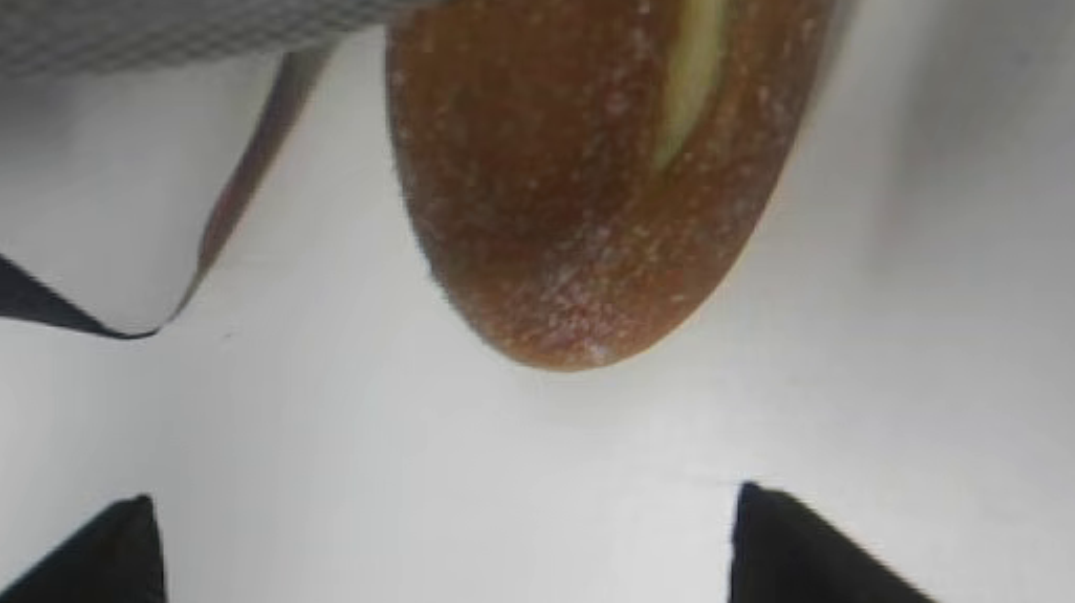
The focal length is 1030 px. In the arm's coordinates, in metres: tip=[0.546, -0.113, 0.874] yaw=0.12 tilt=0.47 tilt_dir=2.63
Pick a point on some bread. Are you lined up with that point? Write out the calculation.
Bread: pixel (617, 118)
Spot straight below the gripper: (606, 409)
Error right in the image ≈ 0.013 m
Error up in the image ≈ 0.053 m
Image right, in the arm's axes = (cos(yaw), sin(yaw)) = (cos(0.12), sin(0.12)) = (0.993, 0.120)
Image up, in the arm's axes = (-sin(yaw), cos(yaw)) = (-0.120, 0.993)
Move = error right × image right + error up × image up = 0.013 × (0.993, 0.120) + 0.053 × (-0.120, 0.993) = (0.007, 0.054) m
Target = tip + move = (0.546, -0.113) + (0.007, 0.054) = (0.553, -0.059) m
Distance to move = √(0.007² + 0.054²) = 0.054 m
Lined up (within 0.02 m)? 0.054 ≥ 0.02, so no
